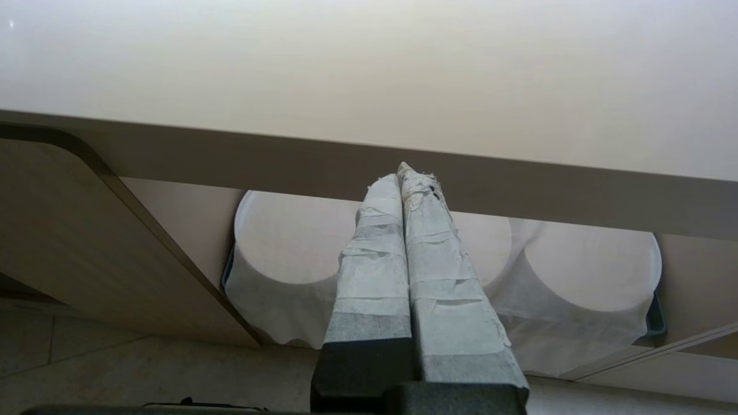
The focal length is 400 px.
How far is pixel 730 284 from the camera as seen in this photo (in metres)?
0.56

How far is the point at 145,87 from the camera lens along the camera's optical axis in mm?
310

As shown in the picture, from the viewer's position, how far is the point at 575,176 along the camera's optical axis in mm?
299

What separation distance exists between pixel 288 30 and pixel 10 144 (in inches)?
10.38

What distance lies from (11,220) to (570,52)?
0.67m

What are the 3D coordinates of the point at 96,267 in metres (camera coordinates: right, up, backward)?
(-0.436, -0.096, -0.612)

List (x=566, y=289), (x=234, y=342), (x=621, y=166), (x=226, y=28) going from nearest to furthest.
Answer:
1. (x=621, y=166)
2. (x=226, y=28)
3. (x=566, y=289)
4. (x=234, y=342)

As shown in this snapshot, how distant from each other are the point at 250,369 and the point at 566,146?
99.1 cm

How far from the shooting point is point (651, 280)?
0.68 m

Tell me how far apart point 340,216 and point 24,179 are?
1.492 ft

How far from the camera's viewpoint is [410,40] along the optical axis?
350 millimetres

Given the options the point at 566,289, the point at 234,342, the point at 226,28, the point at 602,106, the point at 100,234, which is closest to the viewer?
the point at 602,106

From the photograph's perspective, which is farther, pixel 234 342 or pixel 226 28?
pixel 234 342

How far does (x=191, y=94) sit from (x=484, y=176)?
9.54 inches

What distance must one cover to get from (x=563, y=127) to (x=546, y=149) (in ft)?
0.10

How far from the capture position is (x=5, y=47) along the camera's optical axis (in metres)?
0.33

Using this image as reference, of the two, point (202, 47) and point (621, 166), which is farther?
point (202, 47)

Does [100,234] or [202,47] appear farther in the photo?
[100,234]

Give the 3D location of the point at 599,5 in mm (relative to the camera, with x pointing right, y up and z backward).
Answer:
(233, 204, -388)

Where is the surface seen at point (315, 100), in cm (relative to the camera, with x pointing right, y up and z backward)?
(-4.3, 8.5, -30.8)

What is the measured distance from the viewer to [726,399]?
0.95 m

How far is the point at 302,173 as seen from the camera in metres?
0.34

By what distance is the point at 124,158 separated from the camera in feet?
1.15
